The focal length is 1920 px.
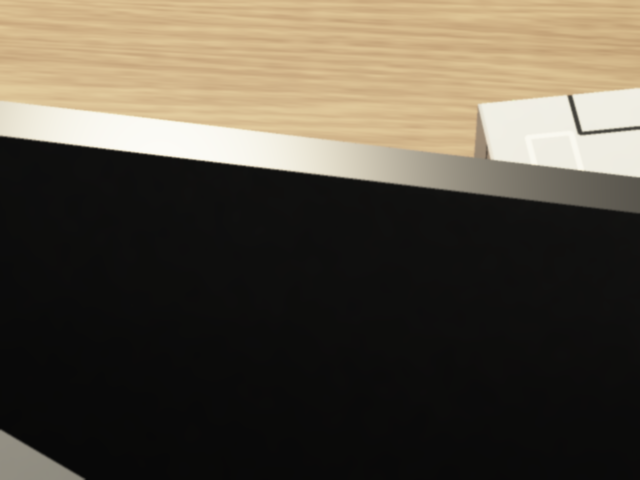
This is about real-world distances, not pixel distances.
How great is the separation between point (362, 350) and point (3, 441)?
0.084m

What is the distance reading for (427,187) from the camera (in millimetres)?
352

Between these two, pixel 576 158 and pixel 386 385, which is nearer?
pixel 386 385

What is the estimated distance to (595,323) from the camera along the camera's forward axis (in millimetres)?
375

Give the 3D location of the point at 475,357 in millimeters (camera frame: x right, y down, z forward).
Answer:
(32, 24, 390)

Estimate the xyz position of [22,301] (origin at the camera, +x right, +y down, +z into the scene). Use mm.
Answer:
(-62, 13, 403)

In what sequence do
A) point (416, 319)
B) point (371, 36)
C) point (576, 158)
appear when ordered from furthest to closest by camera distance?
1. point (371, 36)
2. point (576, 158)
3. point (416, 319)

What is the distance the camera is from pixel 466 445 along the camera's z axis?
416mm

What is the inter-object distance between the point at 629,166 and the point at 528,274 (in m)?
0.175

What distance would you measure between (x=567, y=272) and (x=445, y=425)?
62mm

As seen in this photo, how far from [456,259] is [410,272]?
1.1 cm

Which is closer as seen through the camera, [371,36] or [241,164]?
[241,164]

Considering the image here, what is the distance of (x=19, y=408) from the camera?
1.430 ft

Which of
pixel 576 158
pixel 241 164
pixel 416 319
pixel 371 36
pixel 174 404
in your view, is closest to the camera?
pixel 241 164

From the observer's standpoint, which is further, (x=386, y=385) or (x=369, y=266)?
(x=386, y=385)

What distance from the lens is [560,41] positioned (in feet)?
2.006

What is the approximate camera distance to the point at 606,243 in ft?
1.166

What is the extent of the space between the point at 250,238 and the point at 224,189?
0.015 meters

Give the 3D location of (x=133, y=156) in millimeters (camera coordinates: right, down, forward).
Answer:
(-35, -16, 359)

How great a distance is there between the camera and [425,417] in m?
0.411

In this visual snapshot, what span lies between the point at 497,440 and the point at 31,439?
0.361ft

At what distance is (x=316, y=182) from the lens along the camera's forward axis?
0.356 m

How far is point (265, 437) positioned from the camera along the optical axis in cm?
42.8
